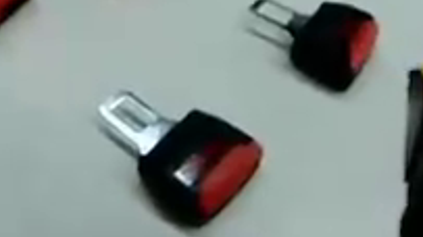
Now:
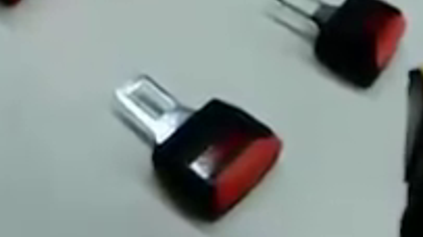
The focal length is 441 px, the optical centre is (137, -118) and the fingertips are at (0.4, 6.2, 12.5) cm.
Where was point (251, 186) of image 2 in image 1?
[234, 192]
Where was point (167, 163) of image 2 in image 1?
[153, 173]
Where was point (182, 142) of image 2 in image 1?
[165, 152]
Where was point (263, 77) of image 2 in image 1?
[241, 87]
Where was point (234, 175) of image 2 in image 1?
[217, 182]
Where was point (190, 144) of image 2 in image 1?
[173, 154]
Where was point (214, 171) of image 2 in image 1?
[197, 179]
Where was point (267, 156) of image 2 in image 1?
[249, 163]
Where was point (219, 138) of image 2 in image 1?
[201, 146]
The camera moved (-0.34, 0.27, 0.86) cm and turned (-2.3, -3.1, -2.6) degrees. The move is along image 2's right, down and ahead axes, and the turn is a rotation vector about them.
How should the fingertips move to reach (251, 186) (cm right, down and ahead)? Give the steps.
Same point in image 1: (234, 192)
Lens distortion: too large to triangulate
Depth by eye ~ 16.4 cm
Right of the camera ~ 5.3 cm
Down from the camera ~ 14.1 cm
Offset = (right, down, depth) - fingertips = (5.3, 14.1, 16.4) - (0.4, 6.2, 12.5) = (4.9, 7.9, 3.9) cm
Would the fingertips close on that exact spot? no
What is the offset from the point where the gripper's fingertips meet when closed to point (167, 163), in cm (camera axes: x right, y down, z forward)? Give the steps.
Same point in image 1: (153, 173)
Lens distortion: too large to triangulate
Depth by eye ~ 17.2 cm
Right of the camera ~ 1.4 cm
Down from the camera ~ 12.9 cm
Offset = (right, down, depth) - fingertips = (1.4, 12.9, 17.2) - (0.4, 6.2, 12.5) = (1.0, 6.7, 4.7) cm
Would the fingertips close on that exact spot? no
